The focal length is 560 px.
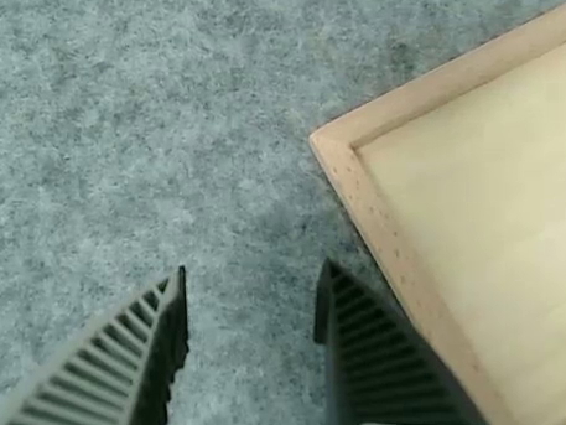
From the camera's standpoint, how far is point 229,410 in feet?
0.552

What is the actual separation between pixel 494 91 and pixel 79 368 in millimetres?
154

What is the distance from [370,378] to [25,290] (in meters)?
0.132

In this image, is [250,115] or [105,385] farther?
[250,115]

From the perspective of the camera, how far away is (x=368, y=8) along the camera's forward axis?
0.658 feet

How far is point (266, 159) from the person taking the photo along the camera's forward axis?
0.187 metres

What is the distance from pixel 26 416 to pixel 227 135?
124 millimetres

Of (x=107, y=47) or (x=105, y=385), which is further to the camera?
(x=107, y=47)

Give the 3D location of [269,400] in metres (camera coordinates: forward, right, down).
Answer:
(0.169, -0.004, 0.056)

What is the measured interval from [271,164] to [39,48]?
0.326 feet

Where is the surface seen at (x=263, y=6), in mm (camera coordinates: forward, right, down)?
(203, -7, -75)

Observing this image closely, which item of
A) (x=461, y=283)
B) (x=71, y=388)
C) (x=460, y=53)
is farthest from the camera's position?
(x=460, y=53)

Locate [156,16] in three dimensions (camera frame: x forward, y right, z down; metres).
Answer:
(0.204, -0.047, -0.073)

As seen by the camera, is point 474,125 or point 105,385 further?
point 474,125

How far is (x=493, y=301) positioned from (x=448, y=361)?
0.023 metres

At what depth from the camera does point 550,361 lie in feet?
0.548

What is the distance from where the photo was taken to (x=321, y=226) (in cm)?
18.1

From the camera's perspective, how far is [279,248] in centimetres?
18.0

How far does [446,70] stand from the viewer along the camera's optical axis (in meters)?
0.185

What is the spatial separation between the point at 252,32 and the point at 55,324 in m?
0.121

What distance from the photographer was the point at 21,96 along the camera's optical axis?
0.198 m

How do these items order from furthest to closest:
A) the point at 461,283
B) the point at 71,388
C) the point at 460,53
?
1. the point at 460,53
2. the point at 461,283
3. the point at 71,388

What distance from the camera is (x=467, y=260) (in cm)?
17.5
